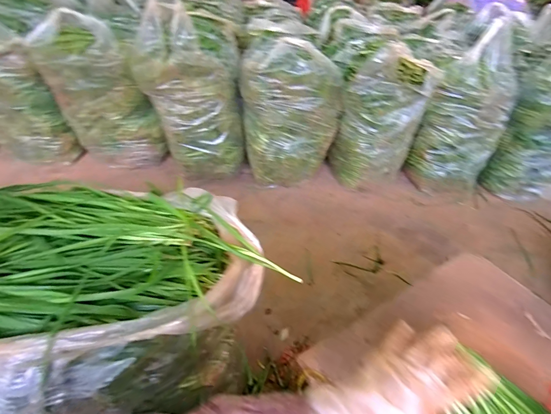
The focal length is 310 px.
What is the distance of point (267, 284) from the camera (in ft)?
3.008

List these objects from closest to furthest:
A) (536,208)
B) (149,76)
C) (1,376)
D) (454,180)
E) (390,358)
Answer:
(390,358), (1,376), (149,76), (454,180), (536,208)

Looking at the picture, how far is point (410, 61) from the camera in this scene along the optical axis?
0.938 metres

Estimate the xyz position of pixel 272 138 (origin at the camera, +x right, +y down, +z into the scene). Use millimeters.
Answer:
(-11, -246, 1107)

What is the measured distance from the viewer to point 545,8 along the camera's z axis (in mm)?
1383

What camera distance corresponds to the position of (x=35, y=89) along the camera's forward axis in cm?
107.2

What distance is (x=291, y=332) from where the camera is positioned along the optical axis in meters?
0.814

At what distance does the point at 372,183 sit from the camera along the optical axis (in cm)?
122.3

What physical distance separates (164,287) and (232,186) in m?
0.794

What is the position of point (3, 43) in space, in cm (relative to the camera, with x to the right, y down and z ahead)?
(-87.7, -52.5, 98.6)

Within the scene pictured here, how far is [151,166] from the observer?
129.5 cm

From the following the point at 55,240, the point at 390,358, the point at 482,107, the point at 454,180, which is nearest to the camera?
the point at 390,358

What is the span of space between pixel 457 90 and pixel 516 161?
0.408m

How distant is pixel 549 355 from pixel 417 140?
34.83 inches

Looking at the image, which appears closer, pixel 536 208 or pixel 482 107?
pixel 482 107

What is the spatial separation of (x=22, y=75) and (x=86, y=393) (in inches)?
43.21

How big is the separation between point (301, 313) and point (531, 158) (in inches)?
41.62

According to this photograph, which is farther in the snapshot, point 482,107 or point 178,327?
point 482,107

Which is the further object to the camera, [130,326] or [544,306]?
[544,306]

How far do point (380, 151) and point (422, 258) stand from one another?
40.1 centimetres

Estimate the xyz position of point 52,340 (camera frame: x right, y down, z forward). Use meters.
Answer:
(-0.270, 0.162, 0.371)

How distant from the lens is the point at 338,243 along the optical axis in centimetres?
105.8

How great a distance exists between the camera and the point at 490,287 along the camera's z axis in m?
0.531
